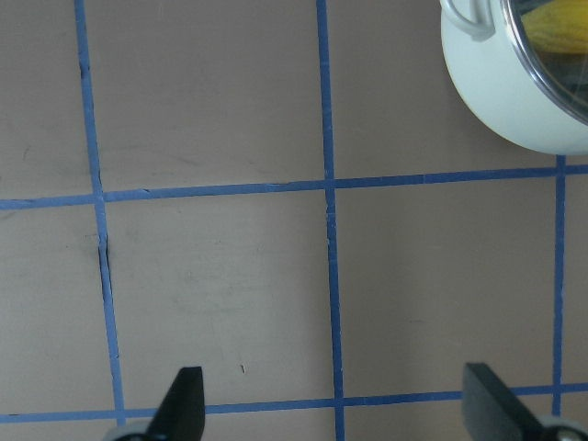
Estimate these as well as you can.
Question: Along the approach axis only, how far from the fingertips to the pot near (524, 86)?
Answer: Approximately 0.166 metres.

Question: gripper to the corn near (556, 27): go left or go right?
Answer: Right.

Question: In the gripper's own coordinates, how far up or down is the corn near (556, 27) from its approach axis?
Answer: 0.194 metres up.

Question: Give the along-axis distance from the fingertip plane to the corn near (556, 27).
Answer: Approximately 0.198 metres.

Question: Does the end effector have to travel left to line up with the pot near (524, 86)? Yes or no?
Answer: No.

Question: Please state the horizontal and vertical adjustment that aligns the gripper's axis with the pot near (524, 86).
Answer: 0.155 metres right, then 0.140 metres up.

